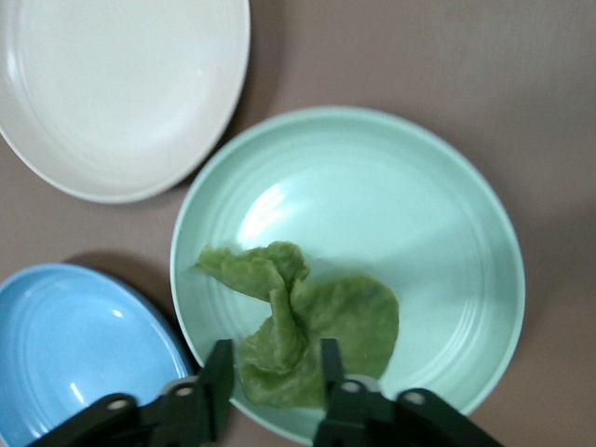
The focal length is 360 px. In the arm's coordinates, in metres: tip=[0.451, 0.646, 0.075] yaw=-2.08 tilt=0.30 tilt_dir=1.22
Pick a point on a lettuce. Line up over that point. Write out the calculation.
Lettuce: at (298, 330)
Going straight down, the gripper lands at: (302, 317)
Error right in the image ≈ -0.003 m
Error up in the image ≈ -0.007 m
Image right, in the arm's axes = (cos(yaw), sin(yaw)) = (cos(-2.08), sin(-2.08)) = (-0.487, -0.873)
Image up, in the arm's axes = (-sin(yaw), cos(yaw)) = (0.873, -0.487)
Move = error right * image right + error up * image up = -0.003 * (-0.487, -0.873) + (-0.007) * (0.873, -0.487) = (-0.005, 0.006) m
New position = tip + move = (0.451, 0.646) + (-0.005, 0.006) = (0.446, 0.652) m
Distance to move = sqrt((-0.005)^2 + 0.006^2) = 0.008 m
Lined up before the move (within 0.02 m)? 0.008 < 0.02, so yes
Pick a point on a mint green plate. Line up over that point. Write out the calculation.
Mint green plate: at (438, 214)
Going straight down, the gripper lands at: (302, 317)
Error right in the image ≈ 0.070 m
Error up in the image ≈ 0.059 m
Image right, in the arm's axes = (cos(yaw), sin(yaw)) = (cos(-2.08), sin(-2.08)) = (-0.487, -0.873)
Image up, in the arm's axes = (-sin(yaw), cos(yaw)) = (0.873, -0.487)
Move = error right * image right + error up * image up = 0.070 * (-0.487, -0.873) + 0.059 * (0.873, -0.487) = (0.017, -0.090) m
New position = tip + move = (0.451, 0.646) + (0.017, -0.090) = (0.468, 0.556) m
Distance to move = sqrt(0.017^2 + (-0.090)^2) = 0.092 m
Lined up before the move (within 0.02 m)? 0.092 >= 0.02, so no
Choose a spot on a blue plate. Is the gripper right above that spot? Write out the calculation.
Blue plate: at (65, 336)
Going straight down, the gripper lands at: (302, 317)
Error right in the image ≈ -0.206 m
Error up in the image ≈ -0.048 m
Image right, in the arm's axes = (cos(yaw), sin(yaw)) = (cos(-2.08), sin(-2.08)) = (-0.487, -0.873)
Image up, in the arm's axes = (-sin(yaw), cos(yaw)) = (0.873, -0.487)
Move = error right * image right + error up * image up = -0.206 * (-0.487, -0.873) + (-0.048) * (0.873, -0.487) = (0.058, 0.203) m
New position = tip + move = (0.451, 0.646) + (0.058, 0.203) = (0.509, 0.849) m
Distance to move = sqrt(0.058^2 + 0.203^2) = 0.211 m
Lined up (within 0.02 m)? 0.211 >= 0.02, so no
